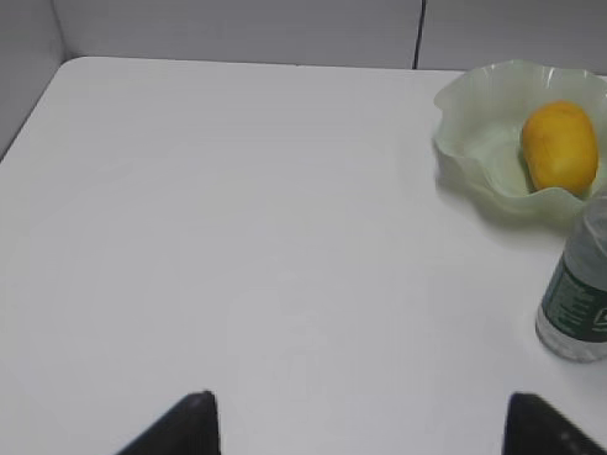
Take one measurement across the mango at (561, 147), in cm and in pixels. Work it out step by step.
Real size ~ 6.3 cm
Edge pixels: (522, 147), (597, 147)
Size in the image = 597 - 522 = 75 px
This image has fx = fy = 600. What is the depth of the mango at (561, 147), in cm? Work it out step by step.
Distance from the camera = focal length * real size / size in the image = 600 * 6.3 / 75 = 50.4 cm
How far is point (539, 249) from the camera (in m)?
0.50
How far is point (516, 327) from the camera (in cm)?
44.3
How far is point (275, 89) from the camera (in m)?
0.65
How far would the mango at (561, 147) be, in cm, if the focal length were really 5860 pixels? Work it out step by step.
Distance from the camera = focal length * real size / size in the image = 5860 * 6.3 / 75 = 492.2 cm
